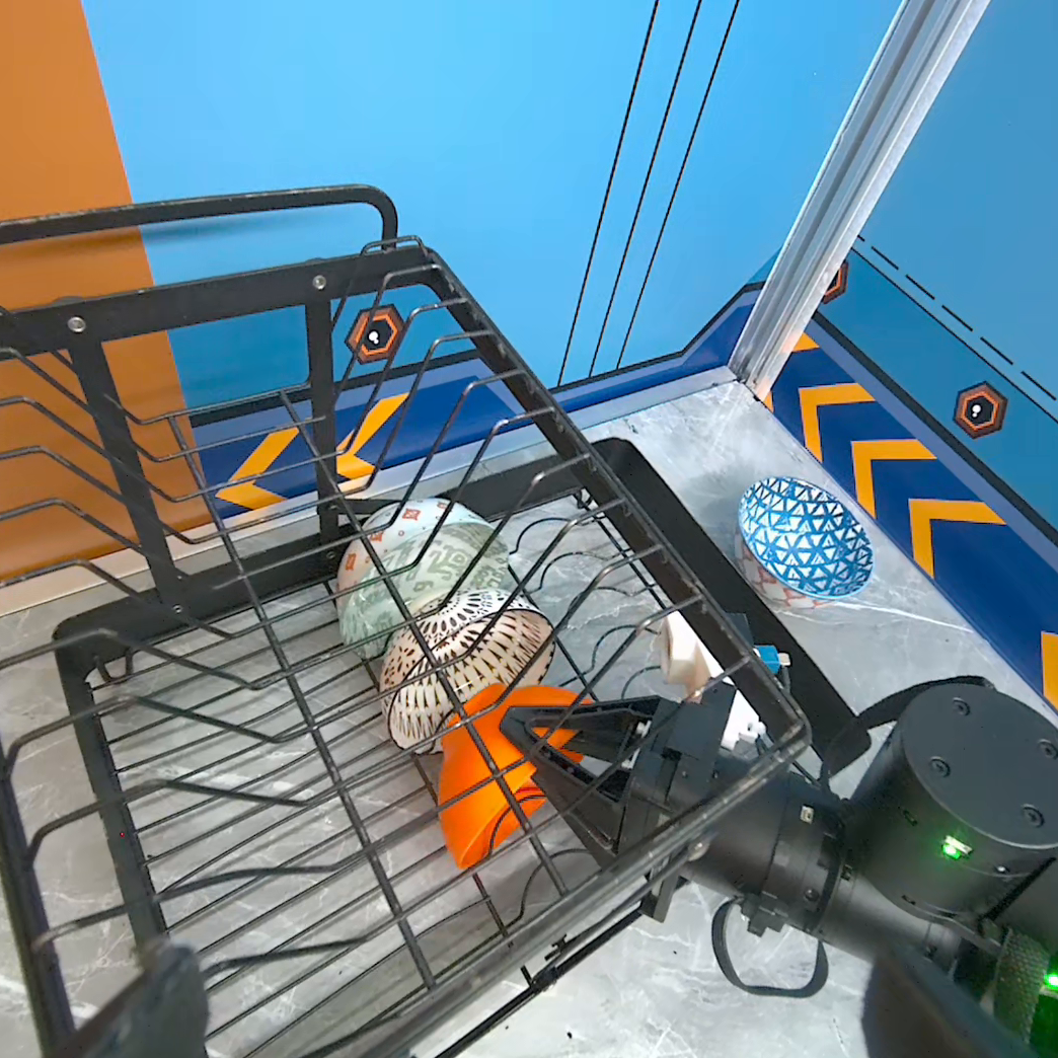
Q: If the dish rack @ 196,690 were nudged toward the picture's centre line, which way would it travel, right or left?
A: right
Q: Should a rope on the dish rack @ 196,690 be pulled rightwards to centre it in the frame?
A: yes
